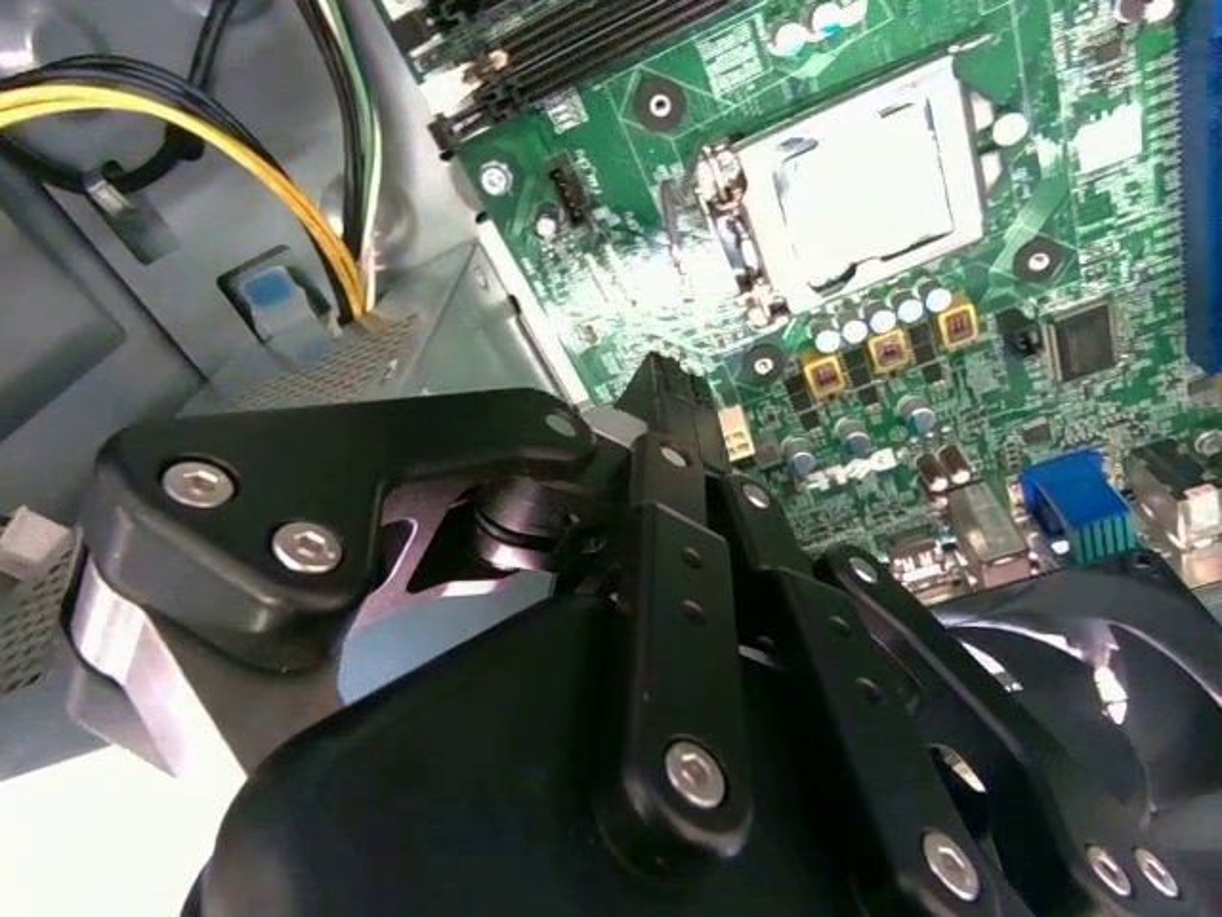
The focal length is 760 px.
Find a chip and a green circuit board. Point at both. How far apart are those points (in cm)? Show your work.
Chip: pixel (1083, 335), depth: about 20.6 cm
Green circuit board: pixel (631, 285), depth: about 20.4 cm
Gap in the image plane: about 12.5 cm
Depth gap = 20.6 - 20.4 = 0.2 cm
Distance = sqrt(gap in the image plane^2 + depth gap^2) = sqrt(12.5^2 + 0.2^2) = 12.5 cm
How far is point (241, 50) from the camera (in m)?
0.183
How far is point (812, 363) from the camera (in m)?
0.208
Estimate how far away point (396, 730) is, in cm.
6.3
